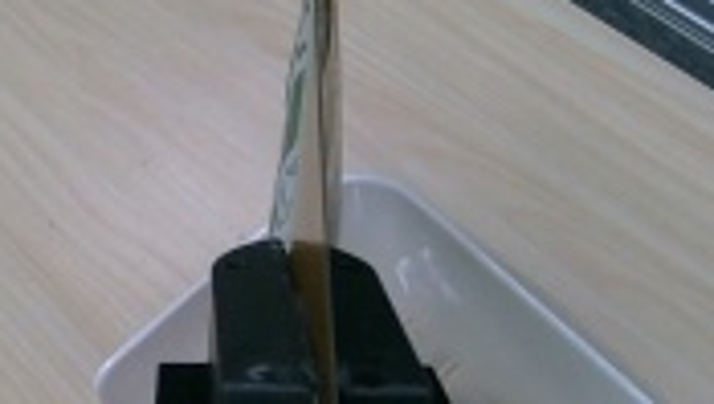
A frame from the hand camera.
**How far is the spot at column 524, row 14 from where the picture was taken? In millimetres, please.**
465 mm.

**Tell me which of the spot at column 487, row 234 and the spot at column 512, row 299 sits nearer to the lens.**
The spot at column 512, row 299.

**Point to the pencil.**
No pencil in view, so I can't say.

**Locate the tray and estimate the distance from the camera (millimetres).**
column 556, row 385, 312 mm

